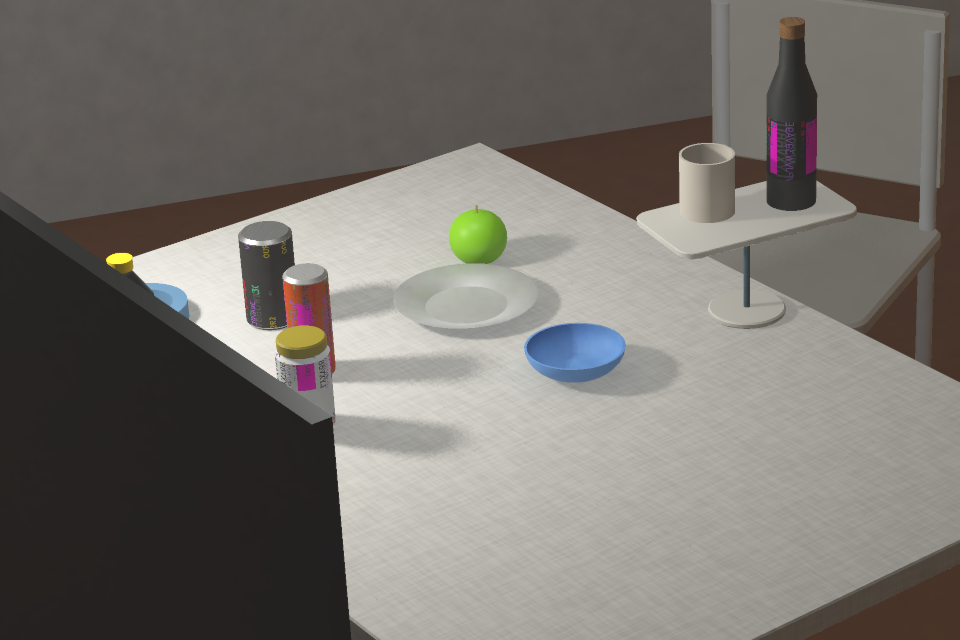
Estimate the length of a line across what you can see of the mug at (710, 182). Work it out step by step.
True size ≈ 6.5 cm
Endpoints: (679, 182), (734, 182)
Size in pixels = 734 - 679 = 55 px
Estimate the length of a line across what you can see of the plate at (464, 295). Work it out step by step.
True size ≈ 17.9 cm
Endpoints: (393, 301), (537, 290)
Size in pixels = √((537 - 393)² + (301 - 290)²) = 144 px
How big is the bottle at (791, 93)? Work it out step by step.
True size ≈ 23.7 cm
Endpoints: (791, 17), (791, 210)
Size in pixels = 210 - 17 = 193 px
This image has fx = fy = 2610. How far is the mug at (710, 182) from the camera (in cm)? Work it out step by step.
Depth = focal length × true size / size in pixels = 2610 × 6.5 / 55 = 308.5 cm
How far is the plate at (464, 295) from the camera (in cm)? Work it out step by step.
Depth = focal length × true size / size in pixels = 2610 × 17.9 / 144 = 324.4 cm
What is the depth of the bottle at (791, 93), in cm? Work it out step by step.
Depth = focal length × true size / size in pixels = 2610 × 23.7 / 193 = 320.5 cm
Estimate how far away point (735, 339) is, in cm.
314.5
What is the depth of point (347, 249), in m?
3.424
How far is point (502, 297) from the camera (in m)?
3.267
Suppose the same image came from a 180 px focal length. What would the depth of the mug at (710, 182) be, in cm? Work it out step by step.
Depth = focal length × true size / size in pixels = 180 × 6.5 / 55 = 21.3 cm
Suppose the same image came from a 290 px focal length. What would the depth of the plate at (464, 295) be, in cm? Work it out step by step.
Depth = focal length × true size / size in pixels = 290 × 17.9 / 144 = 36.0 cm
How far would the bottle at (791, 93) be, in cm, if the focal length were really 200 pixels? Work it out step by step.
Depth = focal length × true size / size in pixels = 200 × 23.7 / 193 = 24.6 cm
